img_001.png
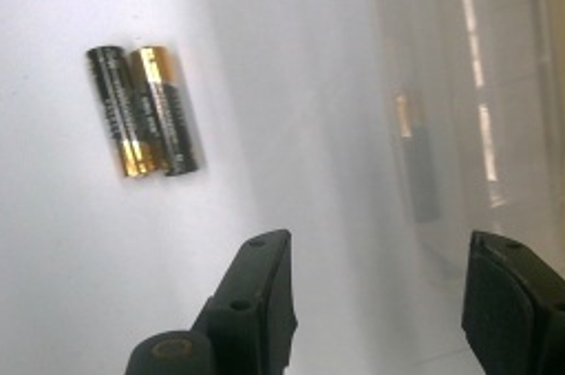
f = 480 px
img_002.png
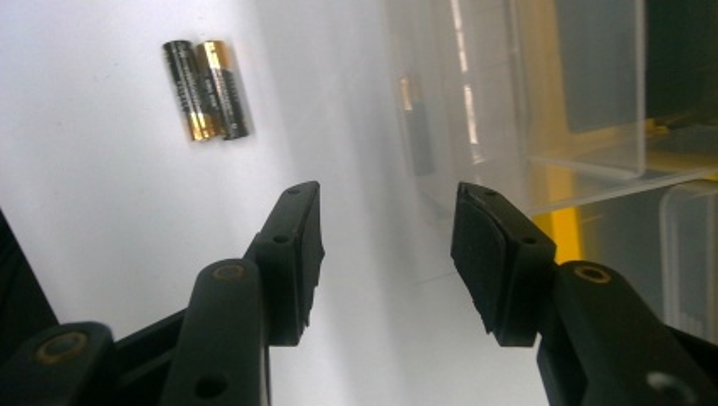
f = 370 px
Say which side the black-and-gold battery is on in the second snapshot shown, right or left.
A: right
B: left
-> B: left
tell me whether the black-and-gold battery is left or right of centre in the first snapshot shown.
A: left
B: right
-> A: left
